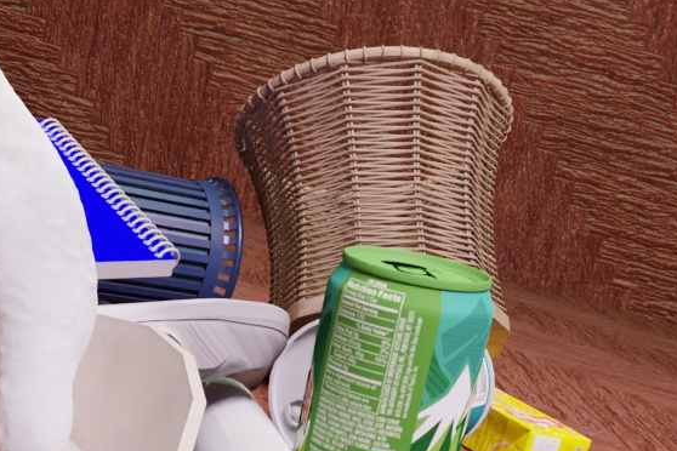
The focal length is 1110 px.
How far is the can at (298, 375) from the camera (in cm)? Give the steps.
Edge pixels: (267, 389), (494, 371)
True size ≈ 14.8 cm
Size in the image = √((494 − 267)² + (389 − 371)²) = 228 px
Distance = focal length × true size ÷ size in the image = 1110 × 14.8 ÷ 228 = 72.1 cm
